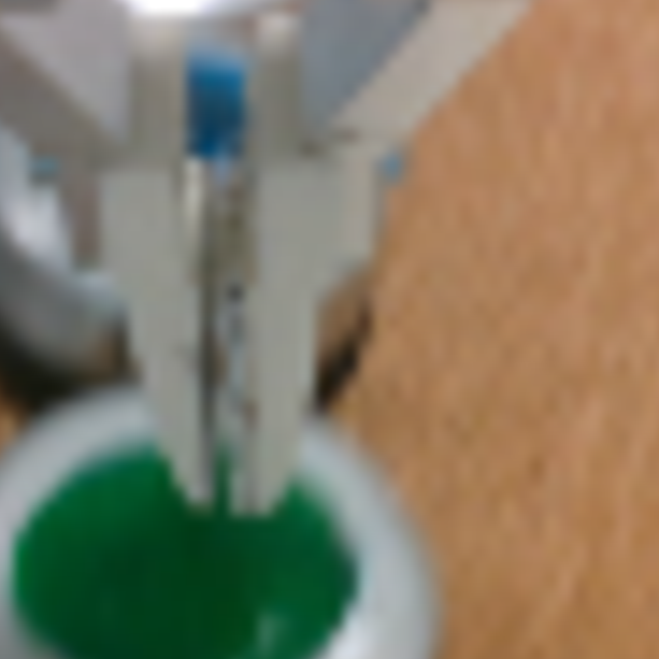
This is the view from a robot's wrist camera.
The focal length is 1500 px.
Q1. depth of the spot at pixel (551,494)
Give it in mm. Leave out the unit.
A1. 257

Q2. Estimate the distance between the camera and the spot at pixel (651,279). Give it in mm. Leave out the unit.
A2. 299

Q3. distance from camera to the spot at pixel (93,436) (mm)? Leave out the unit.
A3. 203

Q4. Now find how far the spot at pixel (551,494) is from the spot at pixel (608,279). Give it in mm. Leave out the unit.
A4. 57

